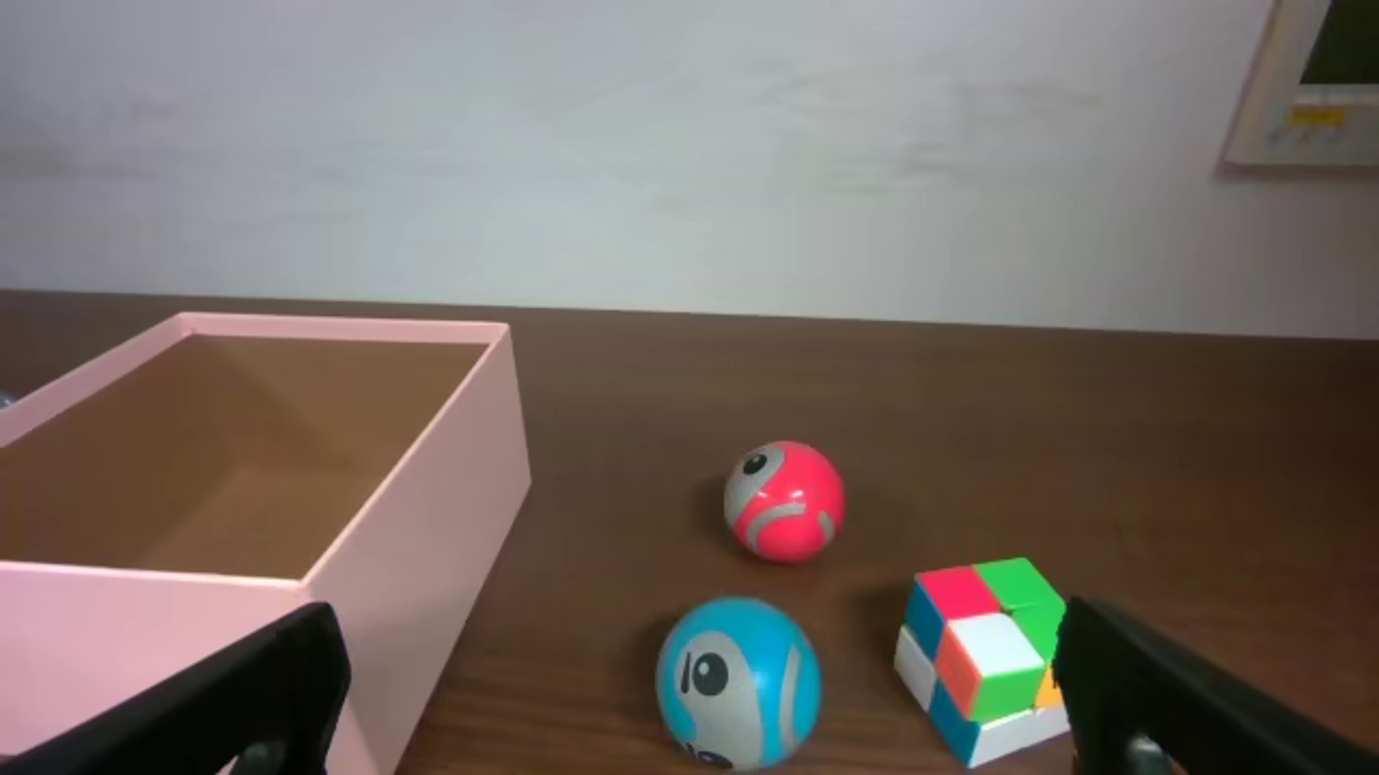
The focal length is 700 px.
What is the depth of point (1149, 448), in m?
0.443
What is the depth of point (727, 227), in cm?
60.5
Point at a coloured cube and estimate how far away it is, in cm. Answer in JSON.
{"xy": [985, 651], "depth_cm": 24.4}
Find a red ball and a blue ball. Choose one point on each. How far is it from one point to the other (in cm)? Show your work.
Red ball: at (785, 500), depth ≈ 32.7 cm
Blue ball: at (735, 679), depth ≈ 23.2 cm
Difference across the image ≈ 5.3 cm
Depth difference = 32.7 - 23.2 = 9.5 cm
Distance = √(difference across the image² + depth difference²) = √(5.3² + 9.5²) = 10.9 cm
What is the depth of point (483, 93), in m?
0.571
